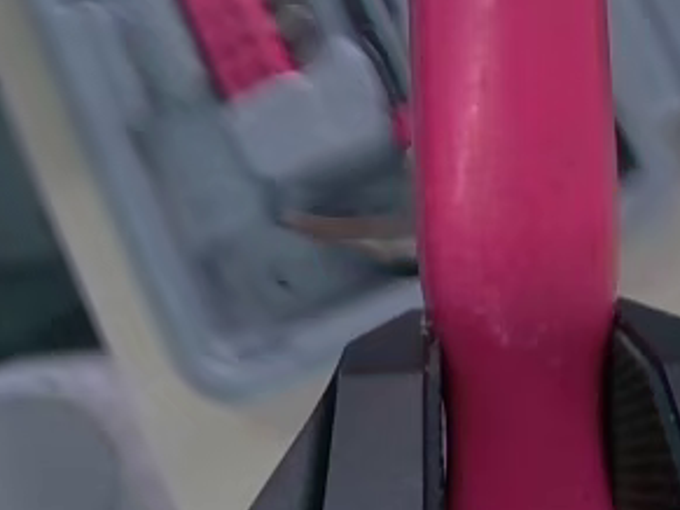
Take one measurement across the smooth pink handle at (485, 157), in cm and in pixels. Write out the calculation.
Real size ≈ 2.0 cm
Edges: (416, 160), (615, 153)
Size in pixels = √((615 − 416)² + (160 − 153)²) = 199 px
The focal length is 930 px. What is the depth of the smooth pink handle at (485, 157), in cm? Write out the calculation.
Depth = focal length × real size ÷ size in pixels = 930 × 2.0 ÷ 199 = 9.3 cm
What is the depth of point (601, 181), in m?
0.091
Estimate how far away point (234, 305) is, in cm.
21.4
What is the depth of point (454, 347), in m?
0.090
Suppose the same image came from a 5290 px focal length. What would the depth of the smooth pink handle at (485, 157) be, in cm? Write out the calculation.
Depth = focal length × real size ÷ size in pixels = 5290 × 2.0 ÷ 199 = 53.2 cm
